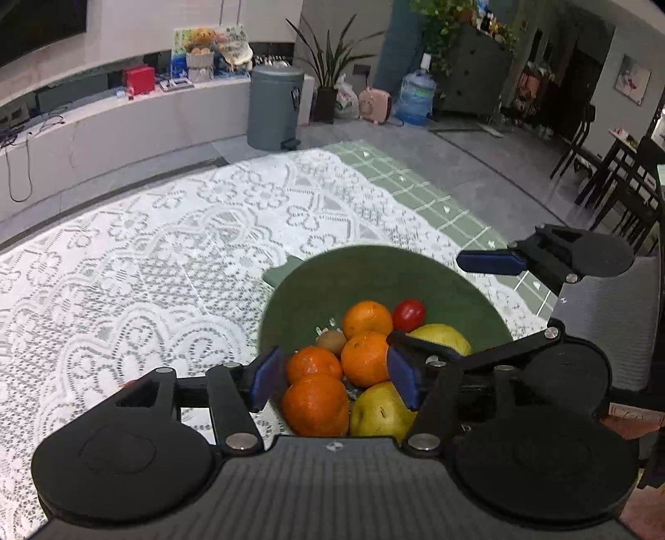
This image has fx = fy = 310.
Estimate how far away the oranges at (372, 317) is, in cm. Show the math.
Real size ≈ 4.3 cm
Endpoints: (342, 321), (391, 316)
Size in the image = √((391 − 342)² + (321 − 316)²) = 49 px
Distance = focal length × real size / size in the image = 310 × 4.3 / 49 = 27.2 cm
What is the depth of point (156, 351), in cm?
24.0
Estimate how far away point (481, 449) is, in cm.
5.1
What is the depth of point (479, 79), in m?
2.233
